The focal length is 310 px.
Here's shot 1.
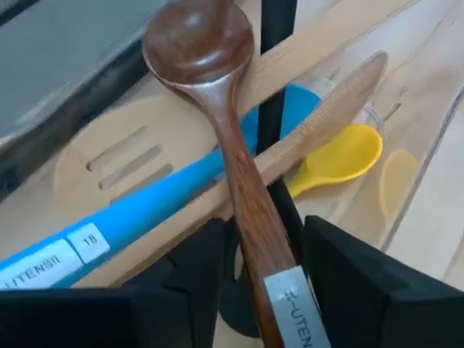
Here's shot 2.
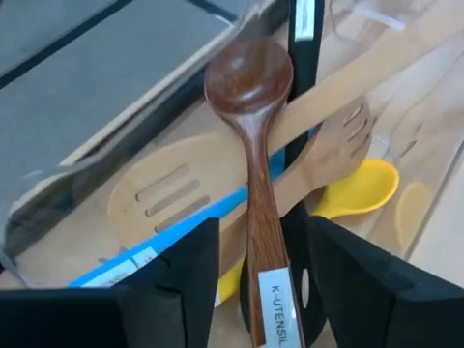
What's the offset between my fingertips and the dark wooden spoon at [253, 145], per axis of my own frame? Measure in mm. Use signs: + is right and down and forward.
-2, -13, +71
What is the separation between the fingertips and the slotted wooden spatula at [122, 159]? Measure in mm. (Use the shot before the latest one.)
102
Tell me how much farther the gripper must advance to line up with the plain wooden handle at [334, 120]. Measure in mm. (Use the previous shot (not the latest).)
74
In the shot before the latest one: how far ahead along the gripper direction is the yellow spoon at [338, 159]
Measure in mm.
116
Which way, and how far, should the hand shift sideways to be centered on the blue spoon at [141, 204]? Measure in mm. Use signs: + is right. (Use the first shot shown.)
-47
